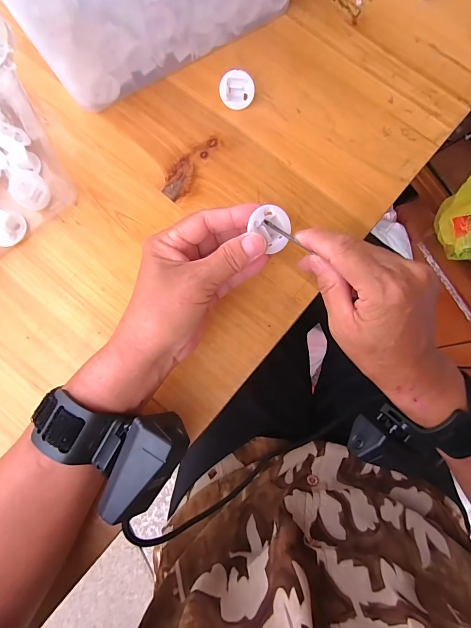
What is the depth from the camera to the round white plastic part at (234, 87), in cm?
31.8
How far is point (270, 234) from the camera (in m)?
0.232
